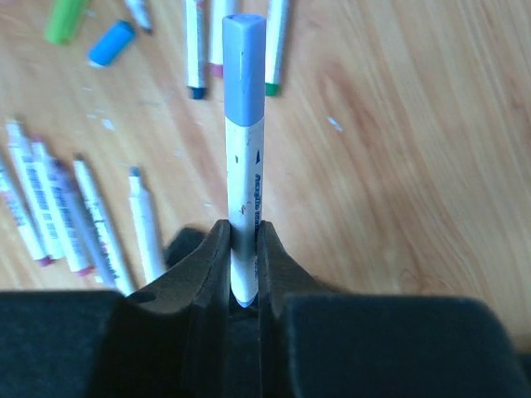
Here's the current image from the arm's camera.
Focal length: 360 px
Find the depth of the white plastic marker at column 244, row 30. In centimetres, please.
About 9.5 centimetres.

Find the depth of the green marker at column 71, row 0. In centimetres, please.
About 22.0 centimetres.

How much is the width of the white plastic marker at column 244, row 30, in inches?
About 0.5 inches.

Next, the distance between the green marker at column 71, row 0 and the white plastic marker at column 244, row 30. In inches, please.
About 7.2 inches.

